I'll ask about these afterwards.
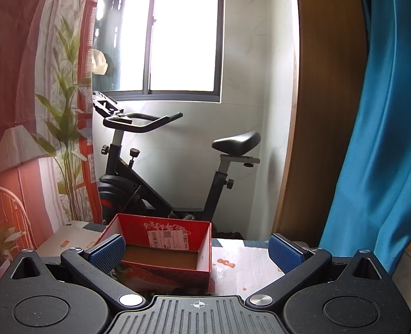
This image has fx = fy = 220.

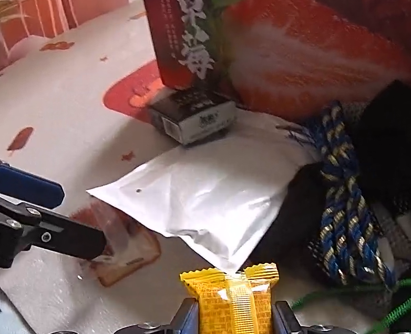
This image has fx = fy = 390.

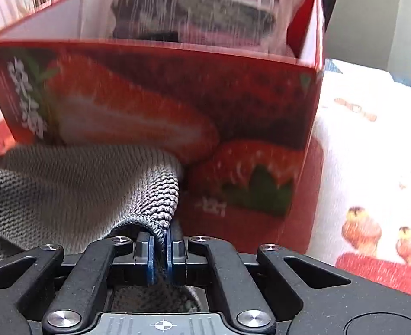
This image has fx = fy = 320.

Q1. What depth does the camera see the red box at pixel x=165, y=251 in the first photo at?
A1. about 70.0 centimeters

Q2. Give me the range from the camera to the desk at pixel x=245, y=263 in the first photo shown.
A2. about 66.8 centimeters

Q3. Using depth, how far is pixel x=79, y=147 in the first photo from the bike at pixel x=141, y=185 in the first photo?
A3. about 40.5 centimeters

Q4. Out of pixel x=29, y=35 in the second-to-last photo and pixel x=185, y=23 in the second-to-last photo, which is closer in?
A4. pixel x=185, y=23 in the second-to-last photo

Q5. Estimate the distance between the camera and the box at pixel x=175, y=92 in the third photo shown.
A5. about 20.6 centimeters

